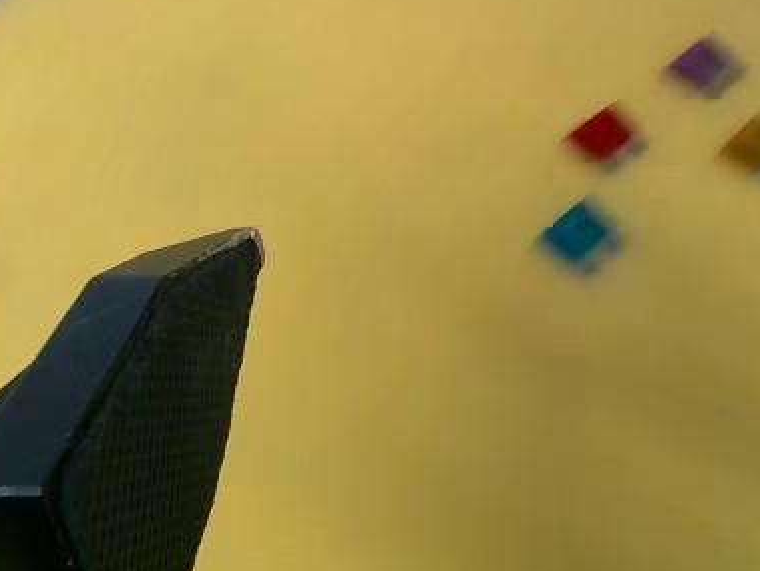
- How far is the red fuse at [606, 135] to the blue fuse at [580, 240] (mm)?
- ~36 mm
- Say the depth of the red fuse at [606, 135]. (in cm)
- Looks like 23.6 cm.
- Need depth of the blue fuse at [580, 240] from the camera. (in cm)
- Somewhere near 21.9 cm.
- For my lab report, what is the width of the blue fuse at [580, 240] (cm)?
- Probably around 1.8 cm.
